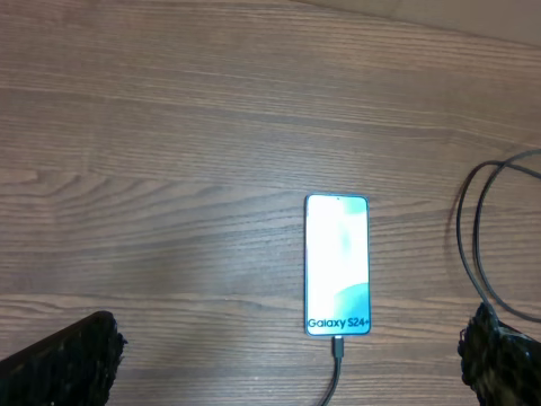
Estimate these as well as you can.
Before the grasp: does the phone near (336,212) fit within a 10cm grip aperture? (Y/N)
Y
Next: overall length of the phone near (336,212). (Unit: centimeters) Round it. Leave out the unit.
16
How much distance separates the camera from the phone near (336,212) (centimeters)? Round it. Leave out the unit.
43
